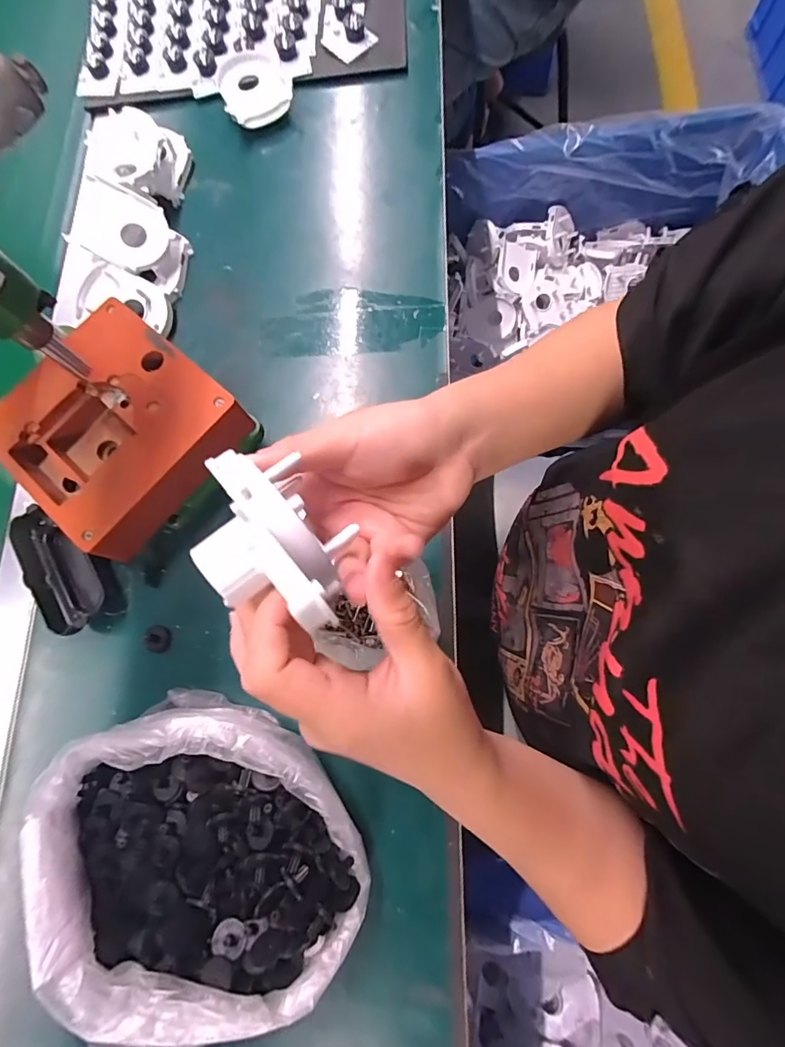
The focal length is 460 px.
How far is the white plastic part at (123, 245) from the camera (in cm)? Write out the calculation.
Edge pixels: (76, 200), (187, 264)
True size ~ 12.0 cm
Size in pixels = sqrt((187 - 76)**2 + (264 - 200)**2) = 128 px
Depth = focal length * true size / size in pixels = 460 * 12.0 / 128 = 43.1 cm
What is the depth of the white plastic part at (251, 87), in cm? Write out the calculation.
Edge pixels: (256, 53), (256, 130)
True size ~ 8.0 cm
Size in pixels = 130 - 53 = 77 px
Depth = focal length * true size / size in pixels = 460 * 8.0 / 77 = 47.8 cm
